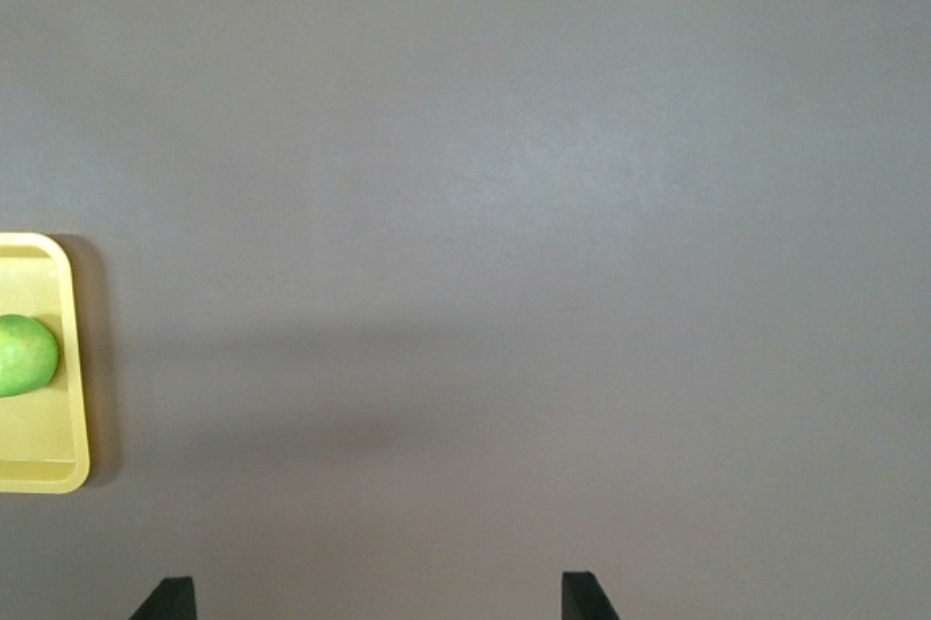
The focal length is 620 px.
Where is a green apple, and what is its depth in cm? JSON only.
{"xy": [10, 357], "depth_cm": 56.6}
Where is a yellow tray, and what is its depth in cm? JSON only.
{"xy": [66, 453], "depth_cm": 65.4}
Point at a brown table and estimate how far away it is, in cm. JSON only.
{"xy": [514, 212], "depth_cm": 58.1}
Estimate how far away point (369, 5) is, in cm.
55.6
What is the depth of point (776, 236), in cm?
56.9
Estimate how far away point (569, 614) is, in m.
0.14
